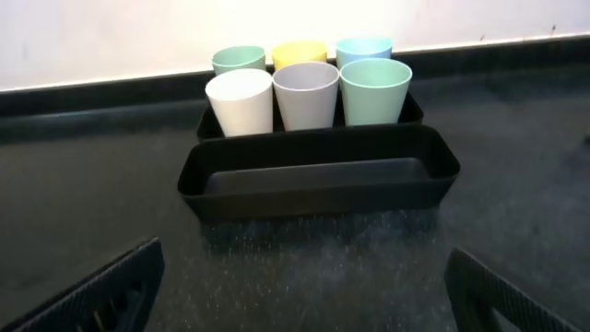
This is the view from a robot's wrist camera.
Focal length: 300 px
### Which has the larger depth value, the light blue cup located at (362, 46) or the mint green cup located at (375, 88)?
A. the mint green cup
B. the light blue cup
B

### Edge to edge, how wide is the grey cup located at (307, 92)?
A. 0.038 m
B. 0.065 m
B

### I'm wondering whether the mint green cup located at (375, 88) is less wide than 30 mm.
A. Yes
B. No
B

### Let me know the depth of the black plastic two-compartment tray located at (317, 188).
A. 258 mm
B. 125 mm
A

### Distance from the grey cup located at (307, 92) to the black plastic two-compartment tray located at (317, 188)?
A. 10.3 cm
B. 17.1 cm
A

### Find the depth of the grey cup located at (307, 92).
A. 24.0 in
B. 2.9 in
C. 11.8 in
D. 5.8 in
C

